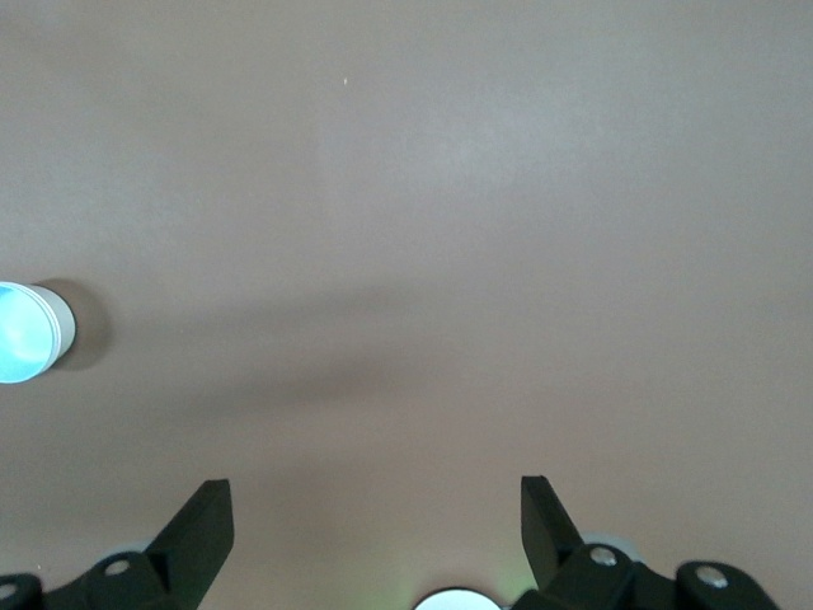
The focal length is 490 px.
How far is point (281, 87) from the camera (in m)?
0.568
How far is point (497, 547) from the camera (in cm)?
68.2
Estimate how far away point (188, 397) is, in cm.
65.0
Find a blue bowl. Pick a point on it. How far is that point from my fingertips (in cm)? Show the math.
Where the fingertips would meet: pixel (377, 486), depth ≈ 16.4 cm
Blue bowl: pixel (23, 333), depth ≈ 60.3 cm
Forward = object depth − fingertip depth = 60.3 − 16.4 = 43.9 cm
Right of the fingertips ≈ -46.8 cm
Down from the fingertips ≈ -2.7 cm
Straight-line distance = √(forward² + right² + down²) = √(43.9² + (-46.8)² + (-2.7)²) = 64.2 cm
